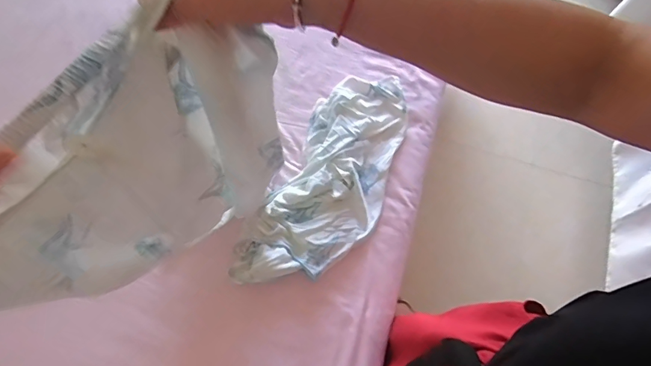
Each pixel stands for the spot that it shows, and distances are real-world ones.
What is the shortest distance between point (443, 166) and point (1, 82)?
4.461 ft

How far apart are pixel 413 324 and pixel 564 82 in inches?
23.93

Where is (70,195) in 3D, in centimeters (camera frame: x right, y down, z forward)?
(-18.3, 0.9, 31.9)

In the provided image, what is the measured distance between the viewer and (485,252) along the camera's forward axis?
1510mm

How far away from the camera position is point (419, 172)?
1.015m

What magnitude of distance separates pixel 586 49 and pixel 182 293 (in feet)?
2.608

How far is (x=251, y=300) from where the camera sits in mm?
874

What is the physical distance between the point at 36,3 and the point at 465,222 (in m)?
1.444

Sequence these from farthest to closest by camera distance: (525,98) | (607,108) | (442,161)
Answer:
1. (442,161)
2. (525,98)
3. (607,108)

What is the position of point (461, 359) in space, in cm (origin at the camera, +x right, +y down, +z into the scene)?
(13.3, 17.3, 43.6)

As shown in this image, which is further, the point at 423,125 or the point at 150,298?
the point at 423,125

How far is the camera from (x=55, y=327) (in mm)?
850

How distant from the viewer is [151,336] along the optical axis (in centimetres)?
84.6

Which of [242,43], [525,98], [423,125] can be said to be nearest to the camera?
[525,98]

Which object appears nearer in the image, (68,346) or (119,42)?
(119,42)

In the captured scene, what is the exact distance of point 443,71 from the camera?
33.4 cm

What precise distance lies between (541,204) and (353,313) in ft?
2.933

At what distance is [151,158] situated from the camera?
39.2cm

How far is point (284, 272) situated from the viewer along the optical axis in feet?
2.913

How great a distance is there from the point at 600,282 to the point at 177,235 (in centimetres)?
139.2

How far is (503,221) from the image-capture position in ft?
4.923

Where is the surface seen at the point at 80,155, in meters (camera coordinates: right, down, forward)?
(-0.163, -0.019, 0.297)
